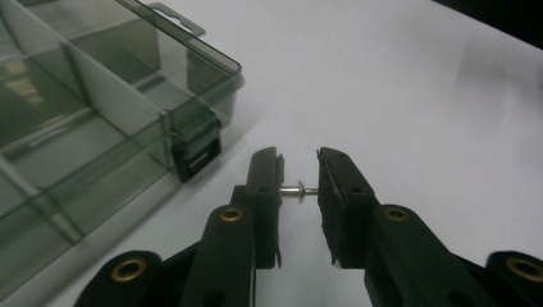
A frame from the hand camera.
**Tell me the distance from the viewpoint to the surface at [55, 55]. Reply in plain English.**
From where the picture was taken, the surface at [55, 55] is about 12 cm away.

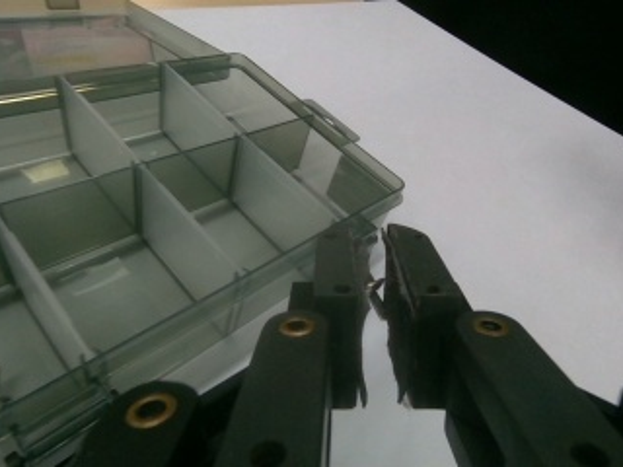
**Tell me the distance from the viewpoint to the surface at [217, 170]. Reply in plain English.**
From where the picture was taken, the surface at [217, 170] is about 20 cm away.

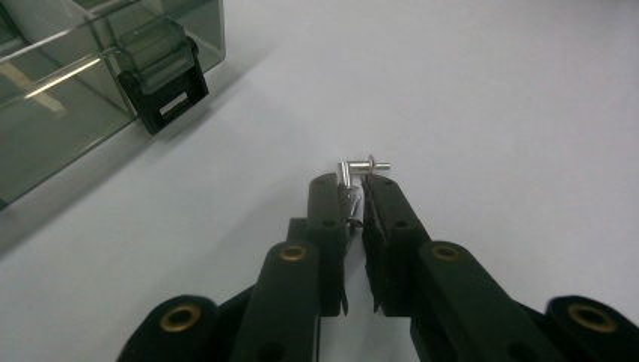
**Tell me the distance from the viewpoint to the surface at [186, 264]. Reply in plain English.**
From where the picture was taken, the surface at [186, 264] is about 10 cm away.

